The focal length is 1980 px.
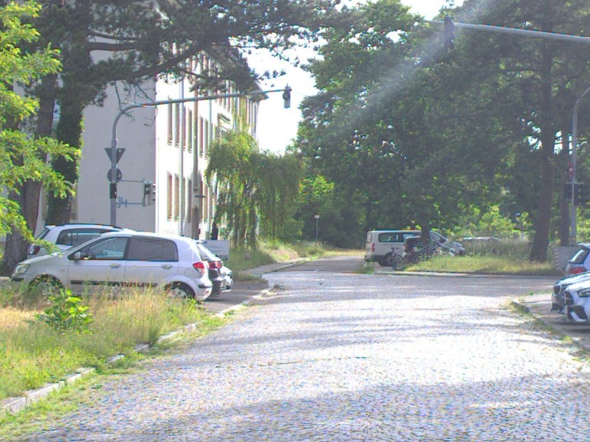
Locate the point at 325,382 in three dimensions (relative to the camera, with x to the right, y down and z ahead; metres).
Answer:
(0.31, 1.62, 19.97)

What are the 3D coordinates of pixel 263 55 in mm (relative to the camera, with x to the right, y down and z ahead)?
(-951, -4933, 59478)

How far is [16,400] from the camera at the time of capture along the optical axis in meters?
17.2

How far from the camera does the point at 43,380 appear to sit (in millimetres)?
18760

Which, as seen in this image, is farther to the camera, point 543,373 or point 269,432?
point 543,373

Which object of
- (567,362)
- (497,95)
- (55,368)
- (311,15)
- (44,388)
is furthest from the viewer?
(497,95)

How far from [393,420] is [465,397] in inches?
103

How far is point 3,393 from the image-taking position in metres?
17.1

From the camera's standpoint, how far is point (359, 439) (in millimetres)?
14708

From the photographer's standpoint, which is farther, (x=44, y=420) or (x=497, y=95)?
(x=497, y=95)

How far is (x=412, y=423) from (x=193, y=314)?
15.6 m

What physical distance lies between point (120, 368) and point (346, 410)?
5915 millimetres

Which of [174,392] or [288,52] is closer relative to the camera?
[174,392]

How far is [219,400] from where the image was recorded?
59.6 ft

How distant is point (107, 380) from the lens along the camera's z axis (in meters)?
20.9

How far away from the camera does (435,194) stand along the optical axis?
78.0 meters

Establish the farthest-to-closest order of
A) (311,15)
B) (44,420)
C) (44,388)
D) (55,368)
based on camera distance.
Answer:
(311,15), (55,368), (44,388), (44,420)

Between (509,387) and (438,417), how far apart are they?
3739mm

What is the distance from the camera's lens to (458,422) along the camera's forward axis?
1604cm

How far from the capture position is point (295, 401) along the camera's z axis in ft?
58.5

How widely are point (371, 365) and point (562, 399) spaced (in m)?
4.21

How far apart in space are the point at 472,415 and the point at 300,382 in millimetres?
3796

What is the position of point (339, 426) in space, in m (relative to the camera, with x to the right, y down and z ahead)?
(0.35, 1.59, 15.44)
